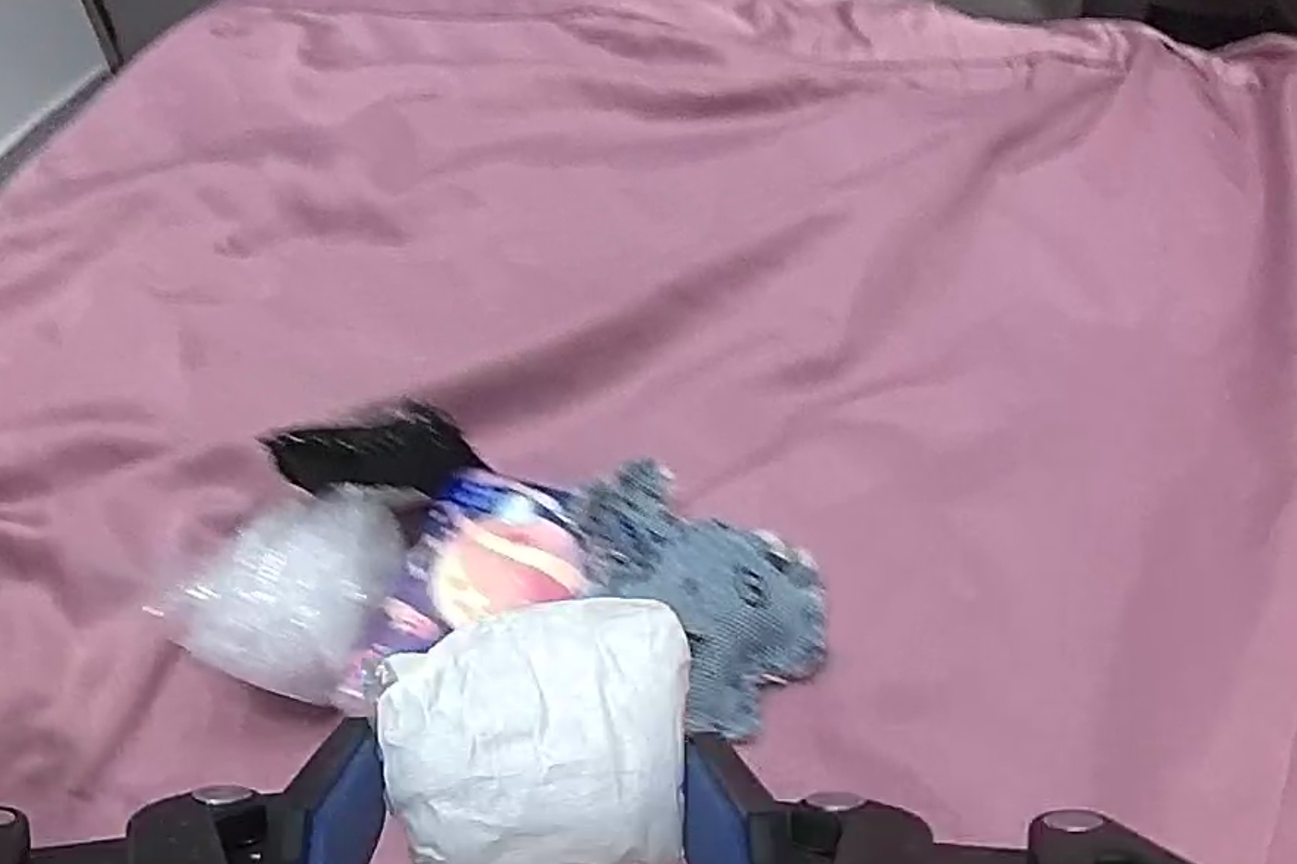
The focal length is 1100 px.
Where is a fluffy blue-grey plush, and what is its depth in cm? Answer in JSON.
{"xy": [751, 608], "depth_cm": 26.1}
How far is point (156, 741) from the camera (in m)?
0.294
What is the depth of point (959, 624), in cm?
25.9
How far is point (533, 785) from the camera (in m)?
0.135
